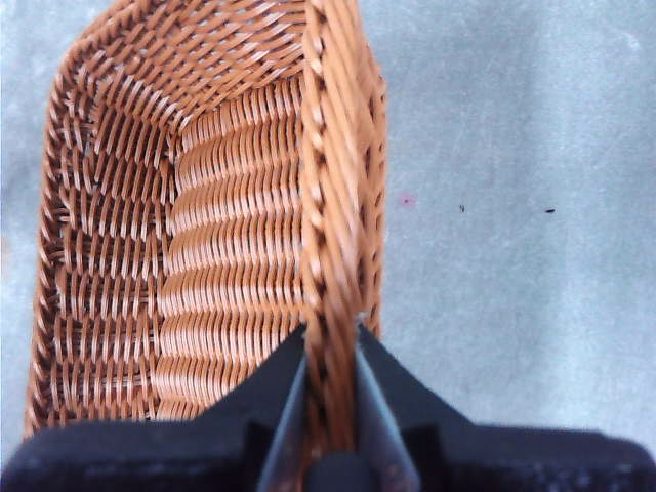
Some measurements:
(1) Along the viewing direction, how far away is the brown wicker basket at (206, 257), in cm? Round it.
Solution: ~23 centimetres
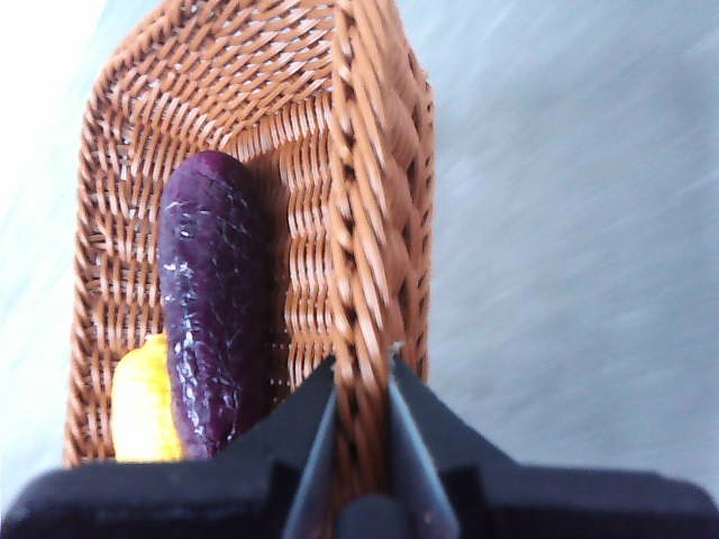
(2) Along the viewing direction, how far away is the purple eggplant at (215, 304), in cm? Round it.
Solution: ~20 centimetres
